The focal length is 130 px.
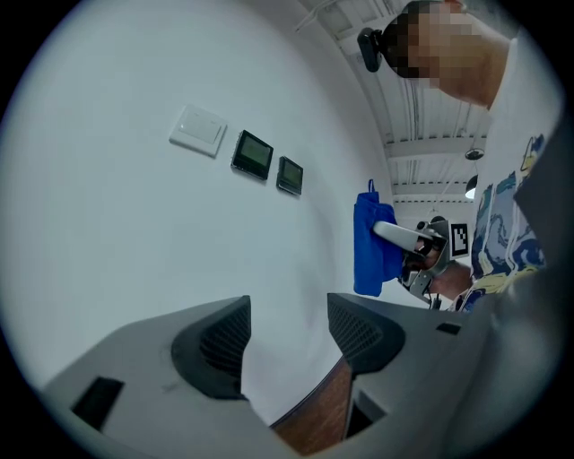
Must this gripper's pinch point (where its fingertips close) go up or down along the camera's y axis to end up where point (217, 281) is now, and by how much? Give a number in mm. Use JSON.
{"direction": "down", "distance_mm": 45}

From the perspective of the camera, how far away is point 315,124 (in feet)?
1.41

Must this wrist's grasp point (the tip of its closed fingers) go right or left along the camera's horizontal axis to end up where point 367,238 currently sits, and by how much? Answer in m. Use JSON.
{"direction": "right", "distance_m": 0.114}

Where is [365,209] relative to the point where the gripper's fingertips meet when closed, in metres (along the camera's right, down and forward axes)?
(0.112, -0.084, 0.081)

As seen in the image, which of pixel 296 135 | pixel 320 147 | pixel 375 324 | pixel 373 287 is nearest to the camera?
pixel 375 324

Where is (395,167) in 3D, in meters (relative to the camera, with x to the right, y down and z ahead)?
(1.395, -0.807, 1.398)

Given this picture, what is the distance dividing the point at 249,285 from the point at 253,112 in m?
0.40

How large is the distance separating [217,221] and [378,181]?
128.9cm

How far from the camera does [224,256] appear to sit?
0.24 m

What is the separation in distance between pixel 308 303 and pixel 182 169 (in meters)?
0.48

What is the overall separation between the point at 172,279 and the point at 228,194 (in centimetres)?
17.8

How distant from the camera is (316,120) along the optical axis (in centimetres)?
43.4

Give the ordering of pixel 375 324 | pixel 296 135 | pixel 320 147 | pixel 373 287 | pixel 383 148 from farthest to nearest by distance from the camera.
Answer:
pixel 383 148 > pixel 320 147 > pixel 296 135 > pixel 373 287 > pixel 375 324

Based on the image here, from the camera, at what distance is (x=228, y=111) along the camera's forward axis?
21.8 cm

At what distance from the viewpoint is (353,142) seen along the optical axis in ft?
2.29

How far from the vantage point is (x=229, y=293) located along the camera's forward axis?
9.44 inches

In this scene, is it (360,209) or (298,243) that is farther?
(298,243)

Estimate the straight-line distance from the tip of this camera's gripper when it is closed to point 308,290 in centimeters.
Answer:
32.8

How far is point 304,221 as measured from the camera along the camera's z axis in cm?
38.9

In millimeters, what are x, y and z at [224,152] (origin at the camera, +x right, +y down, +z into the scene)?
(-122, -148, 228)

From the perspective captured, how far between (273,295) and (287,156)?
14.36 inches

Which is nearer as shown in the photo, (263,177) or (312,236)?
(263,177)

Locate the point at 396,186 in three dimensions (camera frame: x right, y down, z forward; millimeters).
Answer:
(1613, -639, 1635)

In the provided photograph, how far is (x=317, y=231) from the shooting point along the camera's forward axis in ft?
1.41

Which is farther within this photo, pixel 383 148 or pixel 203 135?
pixel 383 148

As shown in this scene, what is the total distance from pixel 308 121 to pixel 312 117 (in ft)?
0.16

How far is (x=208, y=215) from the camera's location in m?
0.22
